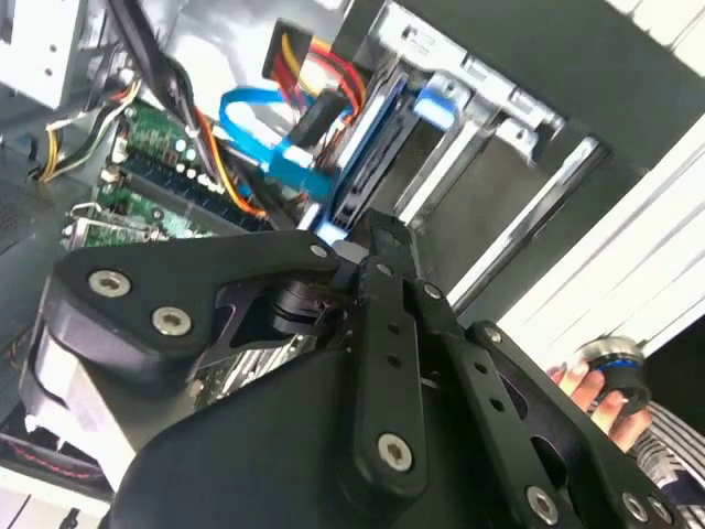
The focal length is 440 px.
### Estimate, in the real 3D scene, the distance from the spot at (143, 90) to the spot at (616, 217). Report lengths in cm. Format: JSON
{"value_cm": 39.4}

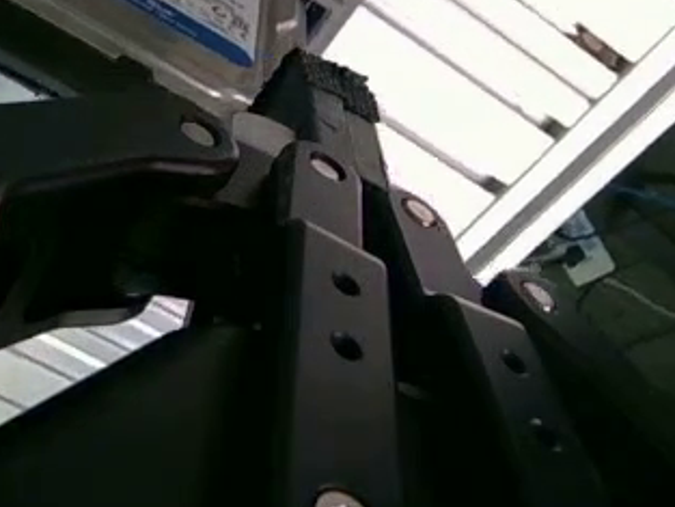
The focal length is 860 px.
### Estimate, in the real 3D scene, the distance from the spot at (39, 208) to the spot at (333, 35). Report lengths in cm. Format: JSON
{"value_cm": 28.3}

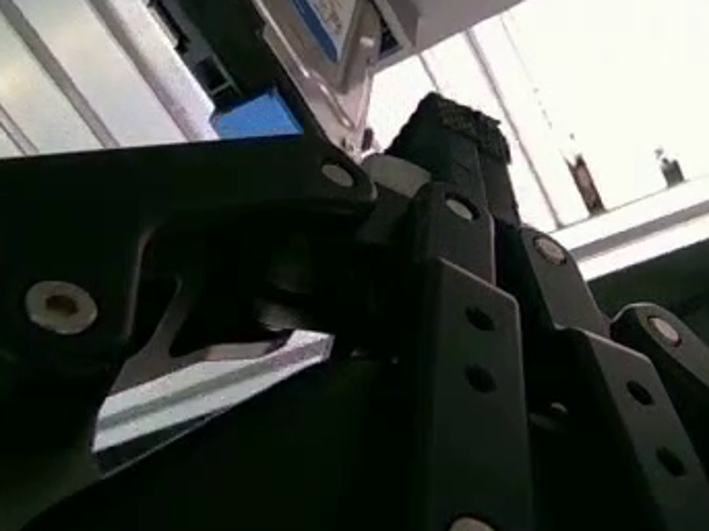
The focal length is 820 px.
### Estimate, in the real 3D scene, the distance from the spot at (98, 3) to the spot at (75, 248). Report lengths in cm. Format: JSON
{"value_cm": 31.1}

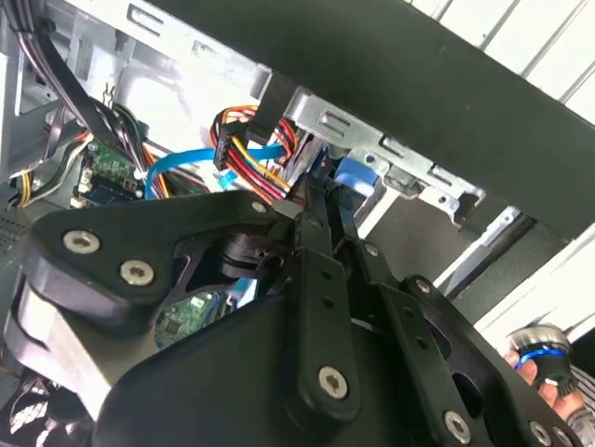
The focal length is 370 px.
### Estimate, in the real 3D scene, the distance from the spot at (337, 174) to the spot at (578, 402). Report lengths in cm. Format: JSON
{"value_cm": 42.8}

